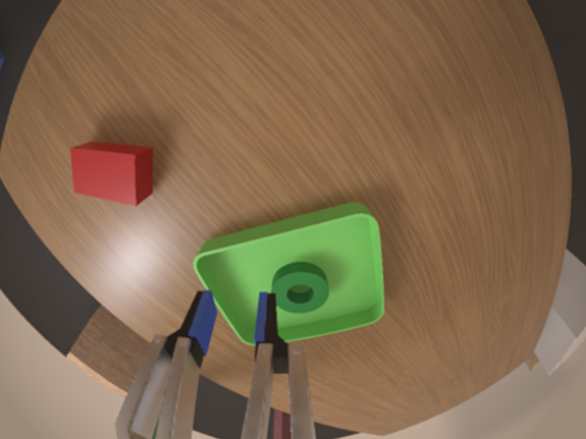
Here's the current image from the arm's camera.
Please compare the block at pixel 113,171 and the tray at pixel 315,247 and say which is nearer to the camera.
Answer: the block
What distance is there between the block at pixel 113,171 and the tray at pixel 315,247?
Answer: around 8.9 in
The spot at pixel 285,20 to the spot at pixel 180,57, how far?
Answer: around 4.0 in
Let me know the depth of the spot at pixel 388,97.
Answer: around 7.7 in
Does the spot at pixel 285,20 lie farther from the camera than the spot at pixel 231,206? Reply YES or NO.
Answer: NO
